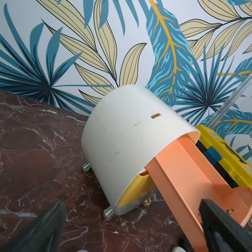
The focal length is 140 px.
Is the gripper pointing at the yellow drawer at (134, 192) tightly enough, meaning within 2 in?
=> No.
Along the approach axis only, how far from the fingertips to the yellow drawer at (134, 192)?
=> About 4.2 in.
